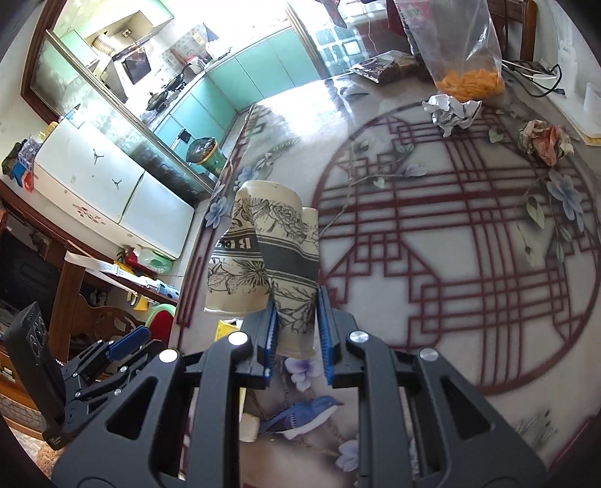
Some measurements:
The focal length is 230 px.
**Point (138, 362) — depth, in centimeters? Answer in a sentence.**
From the lens, point (138, 362) is about 14.1 cm away.

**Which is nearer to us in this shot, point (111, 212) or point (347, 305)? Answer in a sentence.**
Checking point (111, 212) against point (347, 305), the one with less depth is point (347, 305).

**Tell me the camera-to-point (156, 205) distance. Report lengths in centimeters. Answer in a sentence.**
The estimated depth of point (156, 205) from the camera is 154.3 cm.

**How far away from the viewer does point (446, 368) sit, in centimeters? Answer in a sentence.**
In this image, the depth of point (446, 368) is roughly 5.8 cm.

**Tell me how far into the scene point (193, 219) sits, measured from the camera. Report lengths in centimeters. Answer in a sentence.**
Point (193, 219) sits 187.4 cm from the camera.

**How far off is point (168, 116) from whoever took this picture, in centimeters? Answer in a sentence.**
Point (168, 116) sits 165.4 cm from the camera.

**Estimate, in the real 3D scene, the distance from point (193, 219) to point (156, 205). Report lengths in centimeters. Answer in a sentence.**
distance from point (193, 219) to point (156, 205) is roughly 39.3 cm

